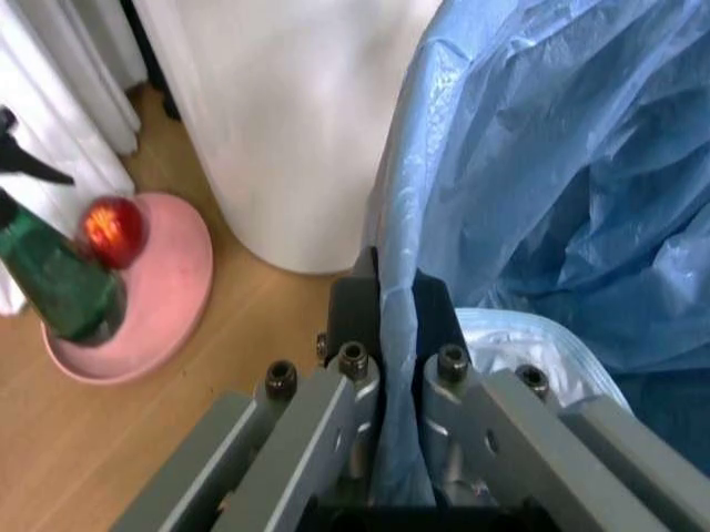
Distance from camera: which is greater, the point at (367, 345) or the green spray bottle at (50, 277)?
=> The green spray bottle at (50, 277).
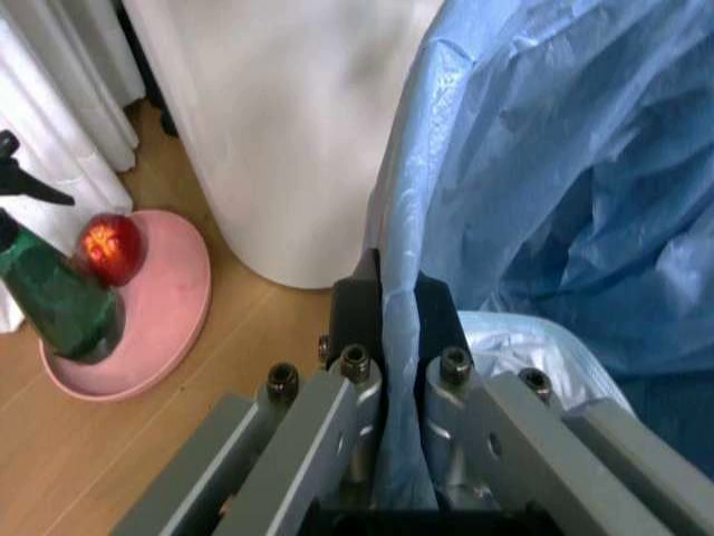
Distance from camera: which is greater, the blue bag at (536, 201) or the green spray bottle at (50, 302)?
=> The green spray bottle.
